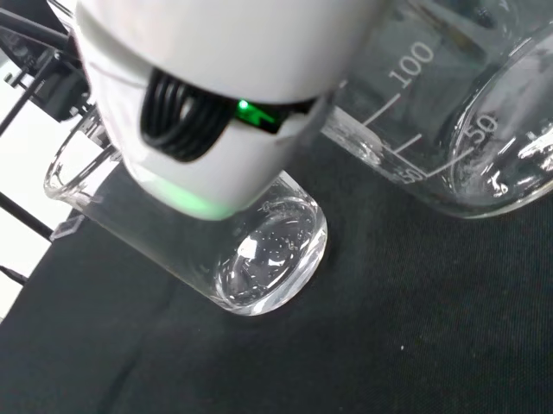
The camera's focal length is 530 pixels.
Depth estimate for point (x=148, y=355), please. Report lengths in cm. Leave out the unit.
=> 26.0
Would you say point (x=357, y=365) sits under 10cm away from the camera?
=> No
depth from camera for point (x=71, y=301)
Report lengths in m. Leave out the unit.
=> 0.364
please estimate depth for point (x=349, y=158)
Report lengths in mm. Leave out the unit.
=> 249
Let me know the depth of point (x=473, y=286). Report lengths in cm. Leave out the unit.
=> 16.4
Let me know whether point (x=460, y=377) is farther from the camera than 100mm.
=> Yes
